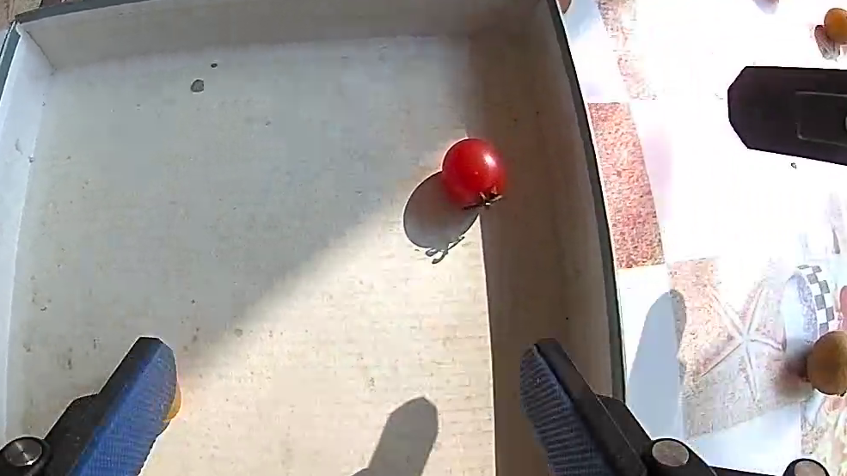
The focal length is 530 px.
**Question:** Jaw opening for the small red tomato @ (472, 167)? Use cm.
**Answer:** about 2.1cm

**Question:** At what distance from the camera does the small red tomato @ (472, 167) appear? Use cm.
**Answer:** about 16.2cm

